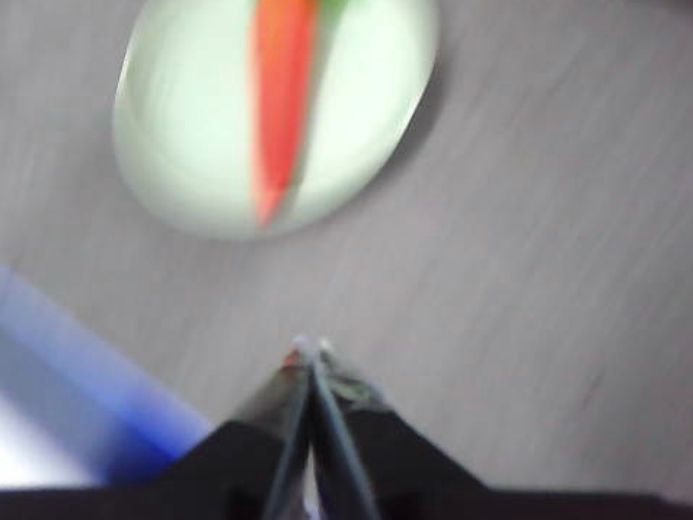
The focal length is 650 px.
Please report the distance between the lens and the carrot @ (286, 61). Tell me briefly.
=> Approximately 0.418 m.
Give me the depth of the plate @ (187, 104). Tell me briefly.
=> 0.443 m or so.
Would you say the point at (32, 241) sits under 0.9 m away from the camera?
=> yes
